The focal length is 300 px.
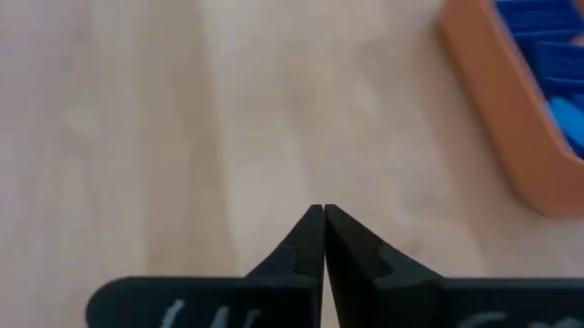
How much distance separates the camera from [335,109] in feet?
0.65

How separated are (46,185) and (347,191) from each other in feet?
0.57

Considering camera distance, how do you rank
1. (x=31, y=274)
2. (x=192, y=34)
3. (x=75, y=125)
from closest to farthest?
(x=31, y=274) < (x=75, y=125) < (x=192, y=34)

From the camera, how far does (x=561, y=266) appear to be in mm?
173

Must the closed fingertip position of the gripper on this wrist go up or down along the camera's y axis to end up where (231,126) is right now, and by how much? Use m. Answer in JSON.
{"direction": "up", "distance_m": 0.044}

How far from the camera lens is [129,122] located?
0.18m

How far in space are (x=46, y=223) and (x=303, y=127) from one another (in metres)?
0.15

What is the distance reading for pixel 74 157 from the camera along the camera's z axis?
172 millimetres

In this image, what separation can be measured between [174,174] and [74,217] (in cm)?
5.7

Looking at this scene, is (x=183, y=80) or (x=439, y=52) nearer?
(x=183, y=80)

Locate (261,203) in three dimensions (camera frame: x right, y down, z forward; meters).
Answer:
(-0.018, 0.022, 0.171)

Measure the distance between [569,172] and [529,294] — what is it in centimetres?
15.4

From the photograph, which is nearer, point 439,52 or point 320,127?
point 320,127

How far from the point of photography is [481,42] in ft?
0.60

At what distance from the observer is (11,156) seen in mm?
169

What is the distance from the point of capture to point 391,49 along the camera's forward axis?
219 millimetres

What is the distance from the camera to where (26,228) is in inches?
6.17

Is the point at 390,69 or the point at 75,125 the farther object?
the point at 390,69

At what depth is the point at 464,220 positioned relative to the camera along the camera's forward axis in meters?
0.18

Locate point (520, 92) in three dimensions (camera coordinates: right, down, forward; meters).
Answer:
(0.125, -0.040, 0.161)

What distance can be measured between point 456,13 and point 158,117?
0.687 feet

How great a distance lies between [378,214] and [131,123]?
0.16 metres

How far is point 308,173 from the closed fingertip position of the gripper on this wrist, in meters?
0.07

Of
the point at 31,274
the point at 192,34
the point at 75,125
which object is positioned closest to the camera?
the point at 31,274

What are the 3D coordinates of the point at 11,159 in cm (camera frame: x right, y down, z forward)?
(-16.2, -0.4, 16.8)

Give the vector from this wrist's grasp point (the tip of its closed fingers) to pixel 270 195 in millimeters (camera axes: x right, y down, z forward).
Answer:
(-24, -1, 64)

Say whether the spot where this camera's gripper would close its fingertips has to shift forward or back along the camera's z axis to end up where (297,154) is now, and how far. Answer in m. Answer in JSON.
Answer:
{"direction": "forward", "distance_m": 0.075}
